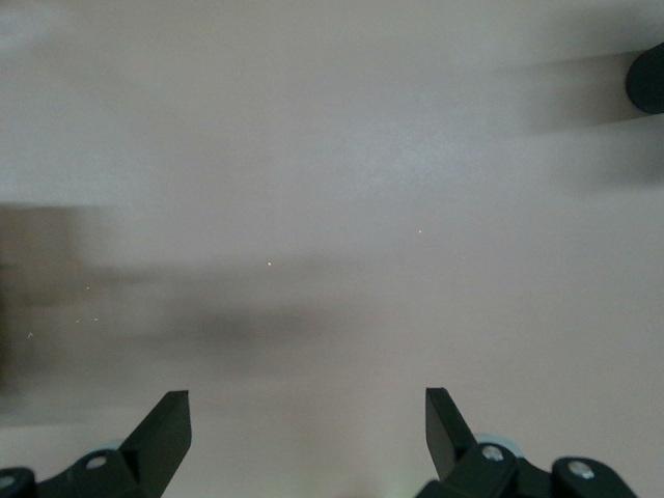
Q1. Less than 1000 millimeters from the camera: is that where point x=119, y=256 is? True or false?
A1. true

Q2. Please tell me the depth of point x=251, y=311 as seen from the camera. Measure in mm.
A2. about 669 millimeters

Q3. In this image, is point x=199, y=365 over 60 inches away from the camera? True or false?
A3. false

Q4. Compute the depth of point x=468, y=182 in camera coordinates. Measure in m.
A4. about 0.625 meters

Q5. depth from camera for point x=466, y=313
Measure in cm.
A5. about 65.3 centimeters

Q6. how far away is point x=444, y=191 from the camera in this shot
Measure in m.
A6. about 0.629 meters

